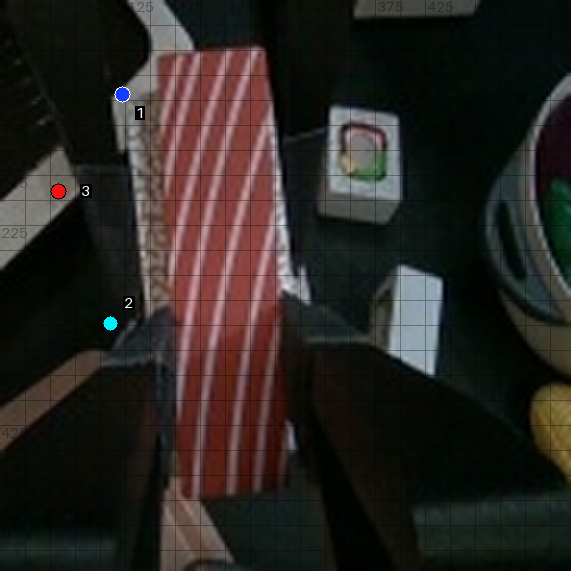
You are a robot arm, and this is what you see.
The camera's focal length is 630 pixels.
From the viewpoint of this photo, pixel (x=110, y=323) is 32.0 cm away.
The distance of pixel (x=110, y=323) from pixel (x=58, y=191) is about 6.1 cm.
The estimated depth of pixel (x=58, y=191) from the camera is 28.8 cm.
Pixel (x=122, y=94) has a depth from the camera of 30.2 cm.
